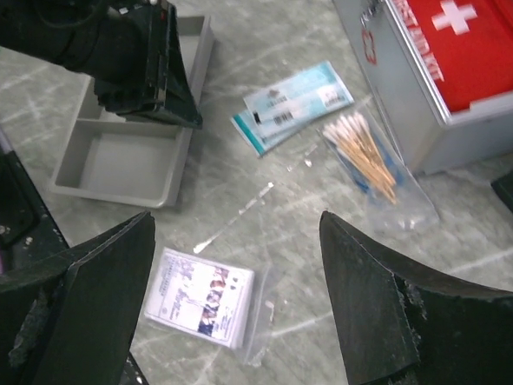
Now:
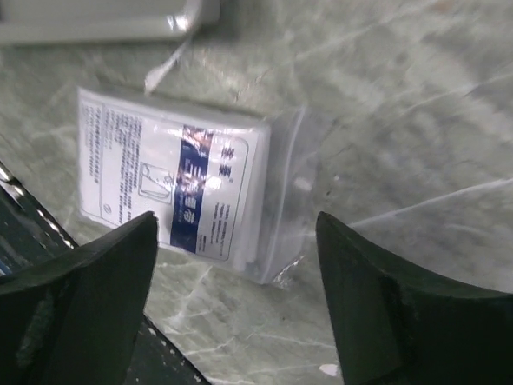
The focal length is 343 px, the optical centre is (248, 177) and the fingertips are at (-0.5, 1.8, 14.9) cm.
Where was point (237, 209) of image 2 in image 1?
[236, 310]
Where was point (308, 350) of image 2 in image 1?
out of view
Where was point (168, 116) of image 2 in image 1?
[208, 262]
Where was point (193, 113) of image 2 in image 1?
[219, 262]
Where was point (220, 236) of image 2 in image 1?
[226, 325]
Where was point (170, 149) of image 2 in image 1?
[207, 277]
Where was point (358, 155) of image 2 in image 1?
[295, 289]
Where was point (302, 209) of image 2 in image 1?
[268, 318]
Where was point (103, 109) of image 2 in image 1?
[177, 257]
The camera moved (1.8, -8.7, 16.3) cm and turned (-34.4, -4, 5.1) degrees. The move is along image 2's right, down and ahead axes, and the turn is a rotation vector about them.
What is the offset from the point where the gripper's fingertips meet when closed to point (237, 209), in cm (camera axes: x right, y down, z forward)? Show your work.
In image 1: (236, 310)
Lens distortion: small
Corrected for the turn = (236, 310) rotated by (34.4, 4, -5.1) degrees = (263, 96)
Parallax in y = 96 - 209 = -113 px
Pixels from centre = 96 - 177 = -81 px
Depth = (focal length * move down - pixels from centre * move ahead) / parallax = (343 * (-8.7) - (-81) * 16.3) / (-113) = (-2984.1 - (-1320.3)) / (-113) = -1663.8 / (-113) = 14.7 cm
Right of the camera = (x - centre x) * depth / focal length = (237 - 248) * 14.7 / 343 = -0.5 cm
Down from the camera = (y - centre y) * depth / focal length = (209 - 177) * 14.7 / 343 = 1.4 cm
Offset = (right, down, depth) - fingertips = (-0.5, 1.4, 14.7) - (-0.5, 1.8, 14.9) = (0.0, -0.4, -0.2) cm
Between the fingers? yes
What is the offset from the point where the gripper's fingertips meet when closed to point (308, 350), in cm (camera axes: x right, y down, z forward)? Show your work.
In image 1: out of view, so can't triangulate
Estimated depth ≈ 18.5 cm
Right of the camera = (x - centre x) * depth / focal length = (308 - 248) * 18.5 / 343 = 3.2 cm
Down from the camera = (y - centre y) * depth / focal length = (350 - 177) * 18.5 / 343 = 9.3 cm
Offset = (right, down, depth) - fingertips = (3.2, 9.3, 18.5) - (-0.5, 1.8, 14.9) = (3.7, 7.5, 3.6) cm
Between the fingers? no
